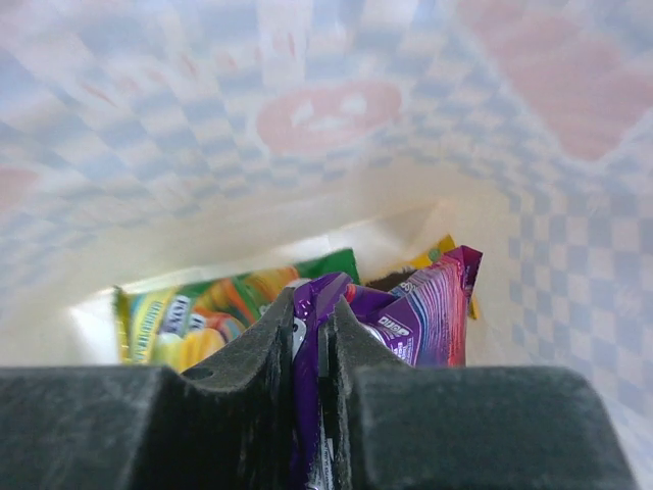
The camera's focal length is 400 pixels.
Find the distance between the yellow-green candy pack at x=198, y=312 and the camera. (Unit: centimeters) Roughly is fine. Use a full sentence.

Relative to the camera, the yellow-green candy pack at x=198, y=312 sits at a depth of 26cm.

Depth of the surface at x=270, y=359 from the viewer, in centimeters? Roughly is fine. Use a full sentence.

The picture puts the surface at x=270, y=359 at a depth of 8cm.

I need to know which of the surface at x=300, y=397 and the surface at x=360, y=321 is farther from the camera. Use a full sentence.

Of the surface at x=300, y=397 and the surface at x=360, y=321, the one with the larger depth is the surface at x=360, y=321.

